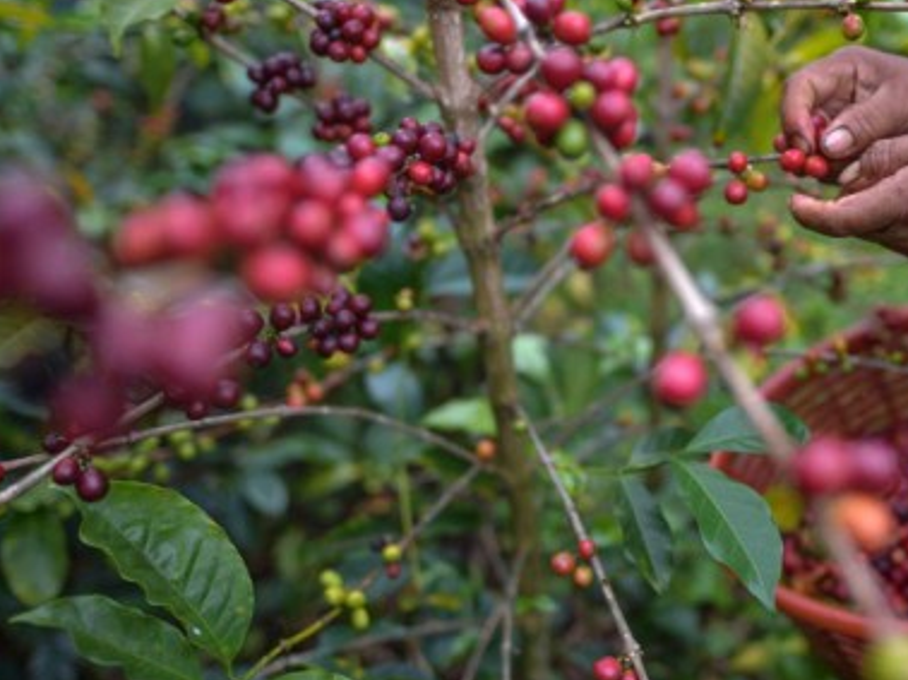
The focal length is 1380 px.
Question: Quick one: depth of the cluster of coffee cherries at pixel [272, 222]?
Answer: ~43 cm

